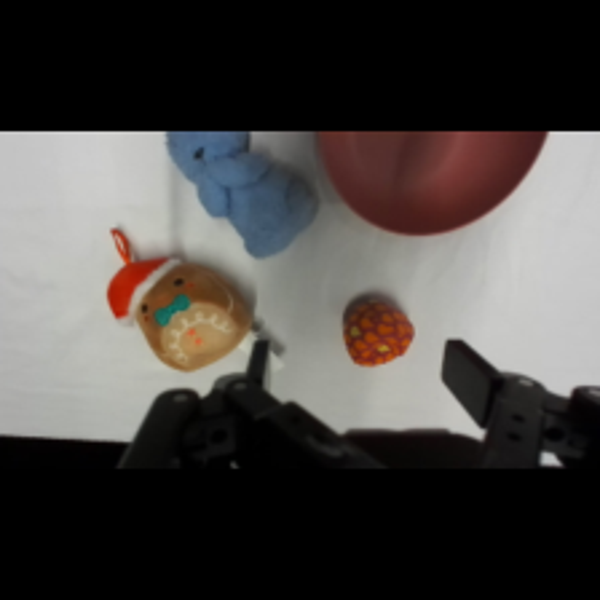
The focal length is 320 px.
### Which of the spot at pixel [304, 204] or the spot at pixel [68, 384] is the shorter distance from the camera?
the spot at pixel [304, 204]

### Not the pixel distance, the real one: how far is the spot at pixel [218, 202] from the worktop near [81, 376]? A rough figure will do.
30 cm

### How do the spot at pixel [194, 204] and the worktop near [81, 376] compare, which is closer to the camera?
the spot at pixel [194, 204]

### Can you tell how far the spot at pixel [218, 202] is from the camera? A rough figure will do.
27 cm

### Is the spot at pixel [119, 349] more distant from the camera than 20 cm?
yes

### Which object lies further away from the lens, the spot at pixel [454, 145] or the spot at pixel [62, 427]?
the spot at pixel [62, 427]

